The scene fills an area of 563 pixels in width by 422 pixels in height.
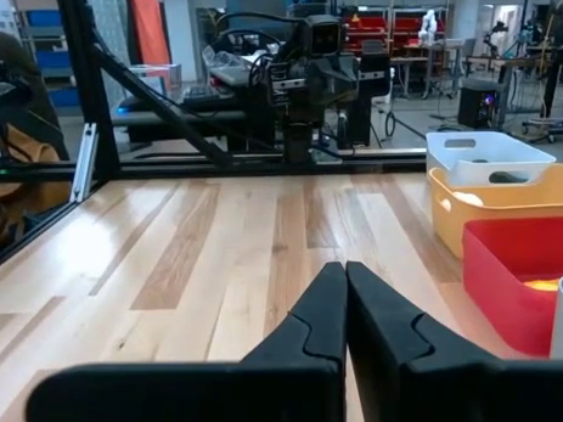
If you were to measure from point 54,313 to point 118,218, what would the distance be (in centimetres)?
22.4

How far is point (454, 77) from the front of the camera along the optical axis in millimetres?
4602

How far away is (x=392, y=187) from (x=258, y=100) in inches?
20.33

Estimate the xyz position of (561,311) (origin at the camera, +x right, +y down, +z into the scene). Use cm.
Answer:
(18.8, 6.8, 25.0)

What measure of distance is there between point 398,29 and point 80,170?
15.465 feet

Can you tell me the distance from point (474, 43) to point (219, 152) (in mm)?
4719

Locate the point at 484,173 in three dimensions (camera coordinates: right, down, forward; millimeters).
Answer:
(277, -51, 519)

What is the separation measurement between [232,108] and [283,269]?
2.454ft

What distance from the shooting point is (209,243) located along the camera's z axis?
19.92 inches

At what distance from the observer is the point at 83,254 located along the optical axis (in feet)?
1.61

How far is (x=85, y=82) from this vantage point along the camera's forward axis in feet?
2.26

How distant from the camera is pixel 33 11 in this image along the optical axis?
137.86 inches

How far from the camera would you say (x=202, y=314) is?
374 millimetres

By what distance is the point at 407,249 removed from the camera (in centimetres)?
47.1

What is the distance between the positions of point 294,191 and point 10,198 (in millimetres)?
825

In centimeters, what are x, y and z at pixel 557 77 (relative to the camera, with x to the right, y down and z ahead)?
(314.1, -152.3, 426.2)

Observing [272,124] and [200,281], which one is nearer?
[200,281]

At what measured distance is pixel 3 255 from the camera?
0.49 m

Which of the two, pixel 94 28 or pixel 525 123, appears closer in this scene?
pixel 94 28

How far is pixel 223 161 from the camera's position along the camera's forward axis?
756 millimetres

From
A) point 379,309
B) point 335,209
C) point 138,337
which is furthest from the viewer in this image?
point 335,209

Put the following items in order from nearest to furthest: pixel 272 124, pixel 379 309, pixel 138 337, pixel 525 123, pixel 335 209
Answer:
1. pixel 379 309
2. pixel 138 337
3. pixel 335 209
4. pixel 272 124
5. pixel 525 123

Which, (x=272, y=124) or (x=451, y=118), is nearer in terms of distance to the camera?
(x=272, y=124)
